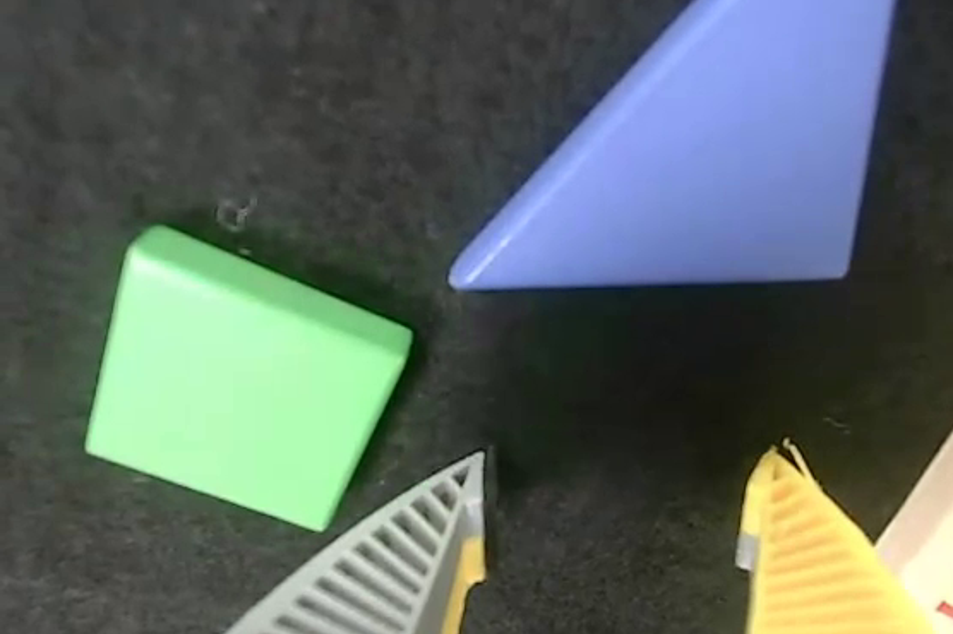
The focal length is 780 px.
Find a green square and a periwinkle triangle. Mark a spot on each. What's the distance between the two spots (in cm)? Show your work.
Green square: pixel (249, 376), depth: about 10.2 cm
Periwinkle triangle: pixel (720, 155), depth: about 8.6 cm
Difference across the image: about 6.3 cm
Depth difference = 10.2 - 8.6 = 1.6 cm
Total distance = sqrt(difference across the image^2 + depth difference^2) = sqrt(6.3^2 + 1.6^2) = 6.5 cm
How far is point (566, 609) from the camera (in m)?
0.137
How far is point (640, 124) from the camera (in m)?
0.085
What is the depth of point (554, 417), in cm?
11.5
